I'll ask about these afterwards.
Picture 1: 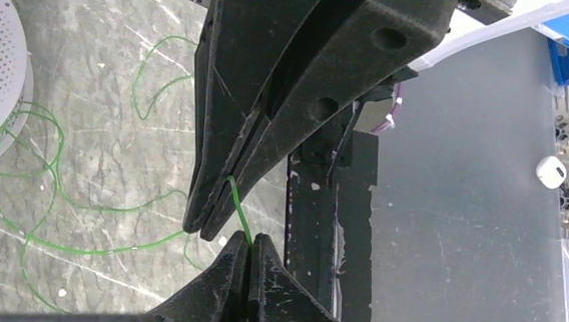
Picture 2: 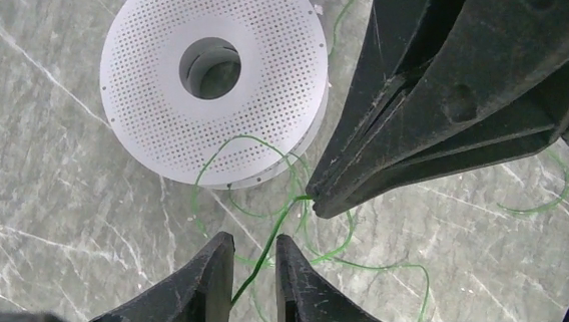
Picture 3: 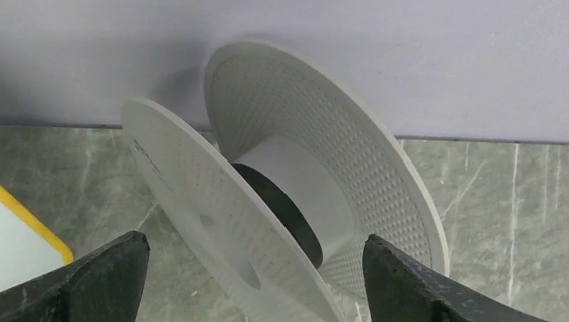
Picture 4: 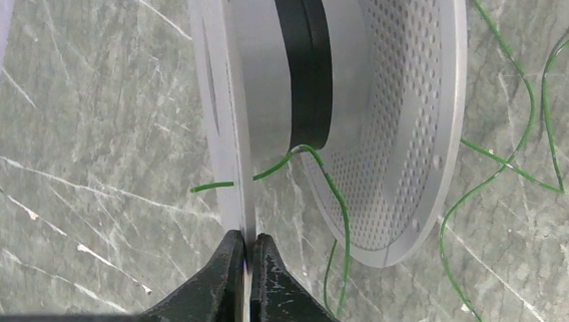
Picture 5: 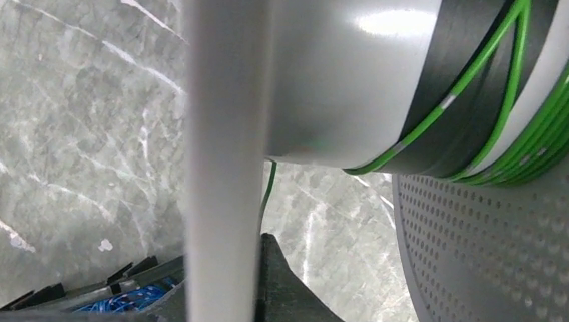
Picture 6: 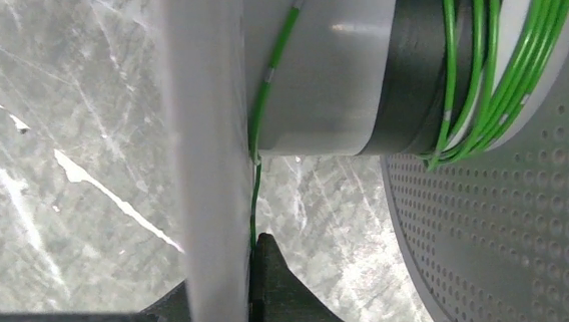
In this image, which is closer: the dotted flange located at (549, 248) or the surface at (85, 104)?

dotted flange located at (549, 248)

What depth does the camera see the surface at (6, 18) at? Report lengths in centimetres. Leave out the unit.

21.9

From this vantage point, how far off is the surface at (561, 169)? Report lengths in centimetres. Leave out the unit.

9.2

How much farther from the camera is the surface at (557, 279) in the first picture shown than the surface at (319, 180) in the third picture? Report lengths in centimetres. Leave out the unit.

45.3

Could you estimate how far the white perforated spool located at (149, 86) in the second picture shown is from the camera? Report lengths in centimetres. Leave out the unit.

37.5

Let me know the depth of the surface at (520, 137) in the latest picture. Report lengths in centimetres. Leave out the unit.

10.4

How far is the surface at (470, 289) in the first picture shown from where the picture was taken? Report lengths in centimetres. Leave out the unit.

59.9

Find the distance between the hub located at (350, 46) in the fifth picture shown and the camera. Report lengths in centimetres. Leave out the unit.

7.4

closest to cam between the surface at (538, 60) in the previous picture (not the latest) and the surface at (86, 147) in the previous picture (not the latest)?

surface at (538, 60) in the previous picture (not the latest)

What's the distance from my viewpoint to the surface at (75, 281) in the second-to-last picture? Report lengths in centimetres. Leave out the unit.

37.0

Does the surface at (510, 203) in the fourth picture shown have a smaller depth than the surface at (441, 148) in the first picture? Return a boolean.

true

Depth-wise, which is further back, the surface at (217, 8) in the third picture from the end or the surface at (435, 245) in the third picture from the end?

surface at (435, 245) in the third picture from the end

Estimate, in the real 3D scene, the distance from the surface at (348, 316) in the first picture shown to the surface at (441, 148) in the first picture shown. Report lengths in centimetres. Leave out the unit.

27.5

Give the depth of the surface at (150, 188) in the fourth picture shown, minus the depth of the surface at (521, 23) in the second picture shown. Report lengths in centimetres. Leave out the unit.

29.7

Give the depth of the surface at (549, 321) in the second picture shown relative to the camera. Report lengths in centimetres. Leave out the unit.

38.0

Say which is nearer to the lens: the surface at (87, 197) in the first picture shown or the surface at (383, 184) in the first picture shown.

surface at (87, 197) in the first picture shown

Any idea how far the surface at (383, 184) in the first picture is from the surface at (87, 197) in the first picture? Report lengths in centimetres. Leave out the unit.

35.2

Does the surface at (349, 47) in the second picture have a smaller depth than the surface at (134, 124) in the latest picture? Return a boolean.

false

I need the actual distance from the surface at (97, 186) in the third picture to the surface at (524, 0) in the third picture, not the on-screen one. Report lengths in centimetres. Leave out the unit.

30.5

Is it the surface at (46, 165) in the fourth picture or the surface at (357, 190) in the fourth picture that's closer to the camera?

surface at (357, 190) in the fourth picture

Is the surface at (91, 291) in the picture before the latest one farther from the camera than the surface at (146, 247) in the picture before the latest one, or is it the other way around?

surface at (146, 247) in the picture before the latest one

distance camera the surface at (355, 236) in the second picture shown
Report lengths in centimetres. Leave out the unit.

40.6

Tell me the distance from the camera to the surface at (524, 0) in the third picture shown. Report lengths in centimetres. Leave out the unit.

24.5

